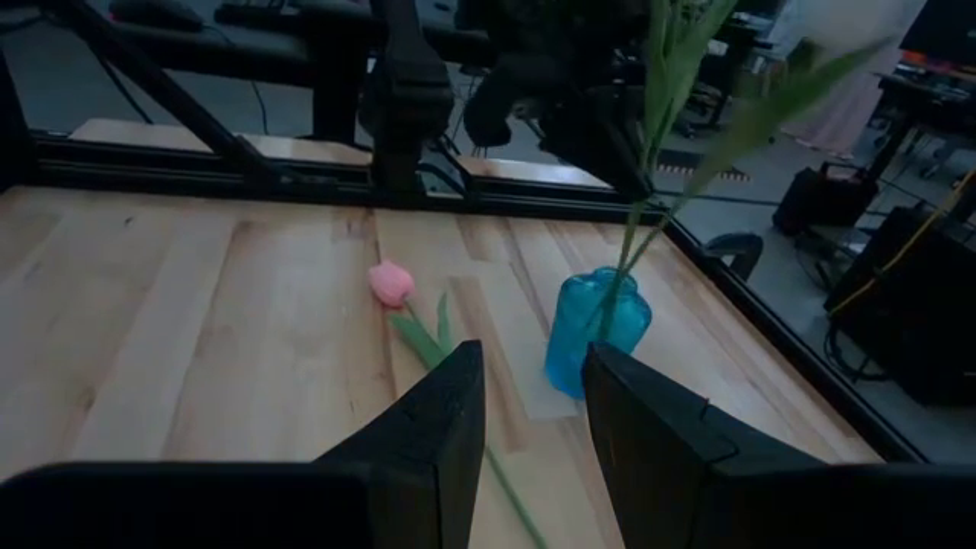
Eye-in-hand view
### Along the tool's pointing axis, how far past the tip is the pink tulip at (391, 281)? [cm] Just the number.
30.6

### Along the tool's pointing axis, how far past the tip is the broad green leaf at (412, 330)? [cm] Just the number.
27.0

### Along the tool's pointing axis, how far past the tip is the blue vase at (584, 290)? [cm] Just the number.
25.1

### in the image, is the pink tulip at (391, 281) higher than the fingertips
yes

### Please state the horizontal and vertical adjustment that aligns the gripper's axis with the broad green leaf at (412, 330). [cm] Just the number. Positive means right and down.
(-7.7, 12.7)

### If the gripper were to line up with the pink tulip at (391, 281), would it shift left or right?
left

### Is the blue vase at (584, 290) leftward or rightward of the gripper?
right

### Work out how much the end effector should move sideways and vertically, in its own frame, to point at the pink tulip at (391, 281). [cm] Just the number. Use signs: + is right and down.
(-9.9, 9.9)

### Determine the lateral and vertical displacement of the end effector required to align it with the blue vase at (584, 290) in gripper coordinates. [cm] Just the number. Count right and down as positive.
(5.8, 8.5)

